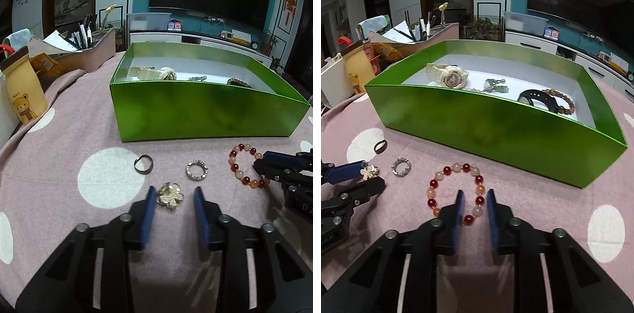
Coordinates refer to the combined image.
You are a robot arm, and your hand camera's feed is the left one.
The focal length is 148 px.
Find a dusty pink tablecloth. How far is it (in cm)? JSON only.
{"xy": [78, 135], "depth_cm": 16.3}
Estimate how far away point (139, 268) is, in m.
0.087
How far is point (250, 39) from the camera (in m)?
1.531
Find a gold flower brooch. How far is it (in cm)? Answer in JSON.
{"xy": [169, 197], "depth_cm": 11.9}
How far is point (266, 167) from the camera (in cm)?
13.5
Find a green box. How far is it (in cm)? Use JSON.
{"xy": [208, 109], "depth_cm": 14.1}
